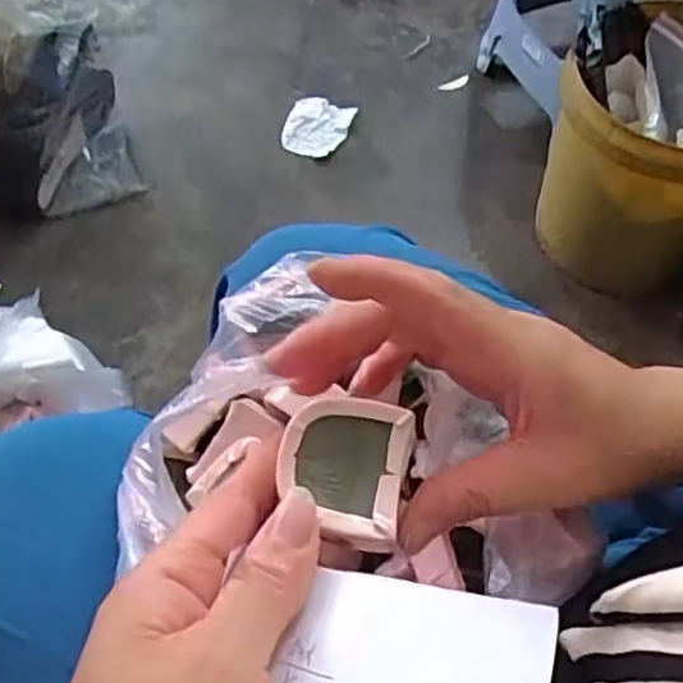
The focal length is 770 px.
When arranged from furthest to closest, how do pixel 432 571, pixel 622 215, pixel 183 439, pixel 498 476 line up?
pixel 622 215 > pixel 183 439 > pixel 432 571 > pixel 498 476

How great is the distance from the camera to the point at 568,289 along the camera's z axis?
3.664 ft

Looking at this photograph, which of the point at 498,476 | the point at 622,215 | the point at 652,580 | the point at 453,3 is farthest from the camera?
the point at 453,3

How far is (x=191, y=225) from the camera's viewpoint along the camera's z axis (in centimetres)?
116.6

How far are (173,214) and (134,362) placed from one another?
0.892 feet

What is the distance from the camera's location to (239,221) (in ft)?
3.868

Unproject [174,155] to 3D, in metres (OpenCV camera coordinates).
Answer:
(-0.258, -0.288, 1.206)

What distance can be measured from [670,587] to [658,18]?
96.3cm

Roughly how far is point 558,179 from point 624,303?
0.223 m

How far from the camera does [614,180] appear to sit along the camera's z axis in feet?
3.084

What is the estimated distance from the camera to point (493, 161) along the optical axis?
1.275 metres

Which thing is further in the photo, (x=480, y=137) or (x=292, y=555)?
(x=480, y=137)

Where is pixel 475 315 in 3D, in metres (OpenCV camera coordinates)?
(0.044, -0.009, 0.254)

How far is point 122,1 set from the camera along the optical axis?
4.735 feet

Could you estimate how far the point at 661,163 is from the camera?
2.803 ft

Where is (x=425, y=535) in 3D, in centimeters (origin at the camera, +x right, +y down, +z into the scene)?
(2.8, 6.6, 26.0)

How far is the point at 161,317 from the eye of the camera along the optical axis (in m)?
1.109

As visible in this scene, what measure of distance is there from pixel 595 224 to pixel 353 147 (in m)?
0.439

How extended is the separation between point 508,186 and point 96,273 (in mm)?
652

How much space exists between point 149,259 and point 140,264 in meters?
0.015

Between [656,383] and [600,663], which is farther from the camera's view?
[656,383]

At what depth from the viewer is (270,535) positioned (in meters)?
0.235

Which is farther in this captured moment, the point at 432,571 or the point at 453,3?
the point at 453,3
